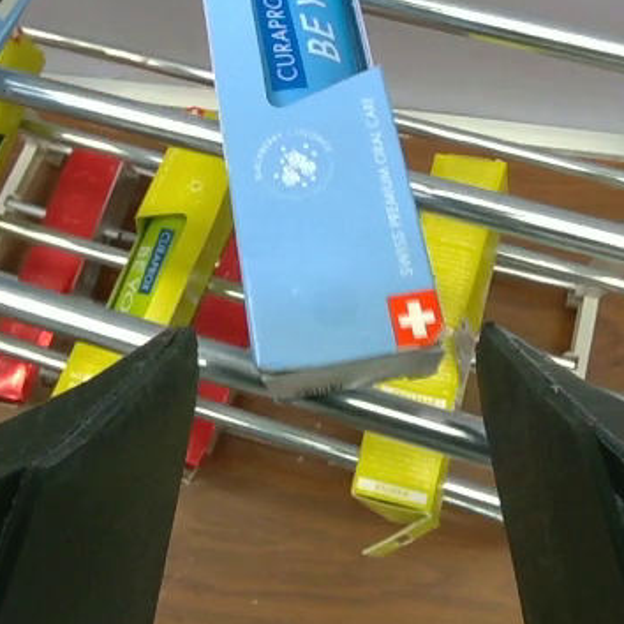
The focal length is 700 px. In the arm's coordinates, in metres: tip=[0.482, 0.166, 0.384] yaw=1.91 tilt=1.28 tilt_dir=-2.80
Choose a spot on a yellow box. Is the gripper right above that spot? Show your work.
Yellow box: at (401, 476)
Spot straight below the gripper: (335, 340)
Gap right in the image ~ 0.021 m
Gap up in the image ~ -0.016 m
Image right, in the arm's axes = (cos(yaw), sin(yaw)) = (cos(1.91), sin(1.91)) = (-0.333, 0.943)
Image up, in the arm's axes = (-sin(yaw), cos(yaw)) = (-0.943, -0.333)
Move = gap right * image right + gap up * image up = 0.021 * (-0.333, 0.943) + (-0.016) * (-0.943, -0.333) = (0.008, 0.025) m
Goal = tip + move = (0.482, 0.166) + (0.008, 0.025) = (0.490, 0.191) m
Distance to move = sqrt(0.008**2 + 0.025**2) = 0.026 m
Lined up (within 0.02 m)? 0.026 >= 0.02, so no
